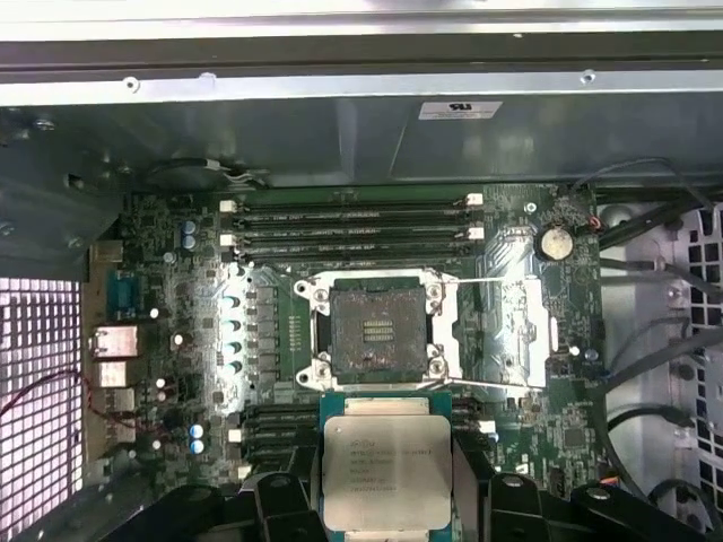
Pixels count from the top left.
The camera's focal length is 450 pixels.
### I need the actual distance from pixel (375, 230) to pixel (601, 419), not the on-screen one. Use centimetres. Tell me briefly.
I get 18.3 cm.

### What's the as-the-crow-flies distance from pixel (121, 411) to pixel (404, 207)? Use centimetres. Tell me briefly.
roughly 21.0 cm

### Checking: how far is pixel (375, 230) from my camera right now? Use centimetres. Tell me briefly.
Roughly 28.2 cm.

